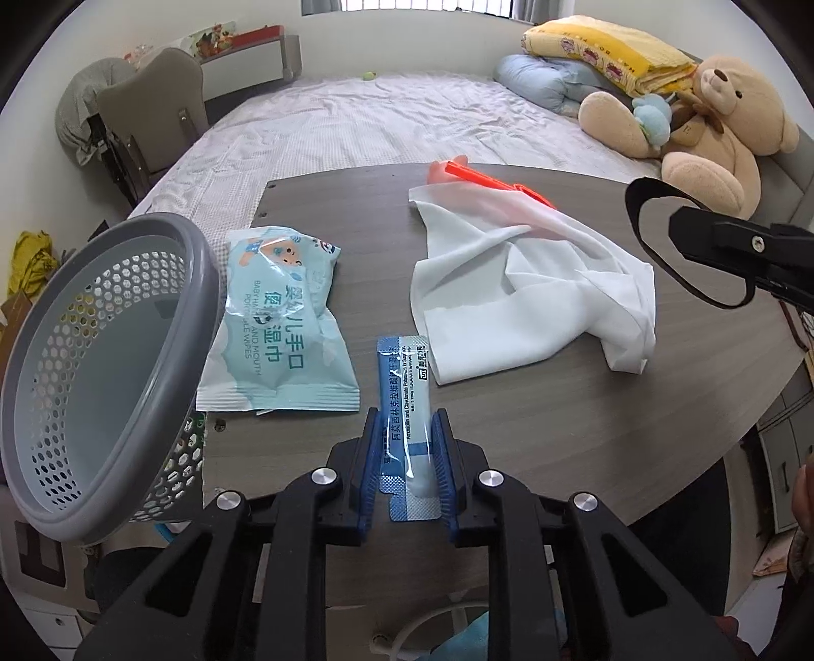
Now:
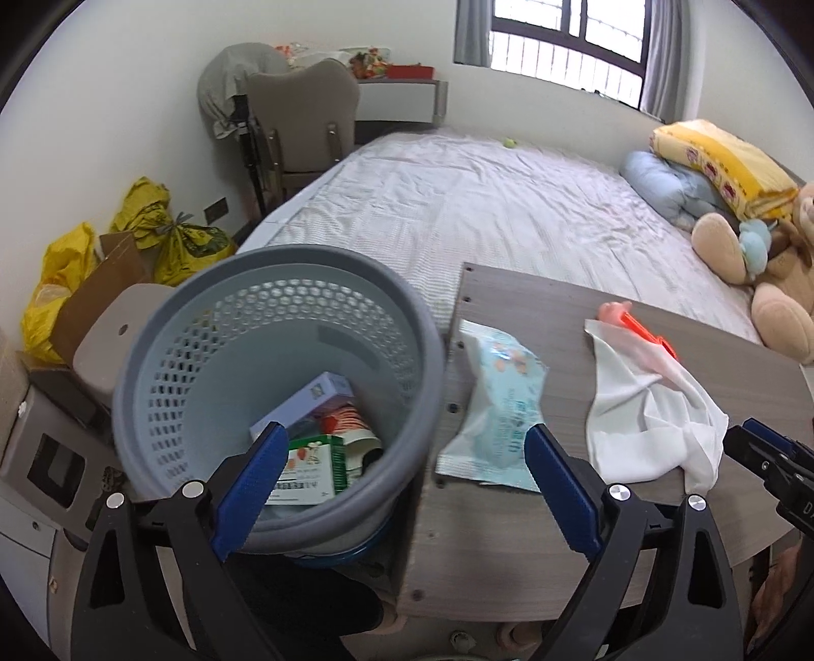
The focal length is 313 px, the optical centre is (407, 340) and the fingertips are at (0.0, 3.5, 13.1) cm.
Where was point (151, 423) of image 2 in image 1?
[36, 464]
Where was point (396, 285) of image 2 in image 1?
[175, 226]
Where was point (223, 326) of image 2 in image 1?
[75, 337]
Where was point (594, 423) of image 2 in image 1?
[424, 300]
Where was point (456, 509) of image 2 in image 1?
[243, 454]
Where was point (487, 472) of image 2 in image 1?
[258, 398]
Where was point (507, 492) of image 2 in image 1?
[300, 419]
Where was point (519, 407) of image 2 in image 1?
[269, 300]
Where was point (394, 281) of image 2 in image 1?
[173, 223]
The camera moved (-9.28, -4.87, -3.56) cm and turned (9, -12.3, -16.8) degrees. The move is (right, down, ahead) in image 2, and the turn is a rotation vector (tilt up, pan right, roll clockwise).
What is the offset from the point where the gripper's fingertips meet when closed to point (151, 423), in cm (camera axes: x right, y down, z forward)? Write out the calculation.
Match in image 1: (36, 464)
Lens distortion: too large to triangulate
Estimated depth ~ 18.8 cm
Right of the camera ~ -21.3 cm
Down from the camera ~ 7.0 cm
From the fingertips = (right, down, depth) - fingertips = (-21.3, 7.0, 18.8) - (0.0, 3.5, 13.1) = (-21.3, 3.5, 5.7) cm
If I closed now, would that point be between the fingertips? no
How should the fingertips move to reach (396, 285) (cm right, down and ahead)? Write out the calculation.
Match in image 1: (175, 226)
Lens distortion: too large to triangulate
Estimated depth ~ 25.0 cm
Right of the camera = (x - centre x) * depth / focal length = (396 - 407) * 25.0 / 313 = -0.9 cm
Down from the camera = (y - centre y) * depth / focal length = (285 - 340) * 25.0 / 313 = -4.4 cm
From the fingertips = (right, down, depth) - fingertips = (-0.9, -4.4, 25.0) - (0.0, 3.5, 13.1) = (-0.9, -7.9, 11.9) cm
If I closed now, would that point be between the fingertips? no
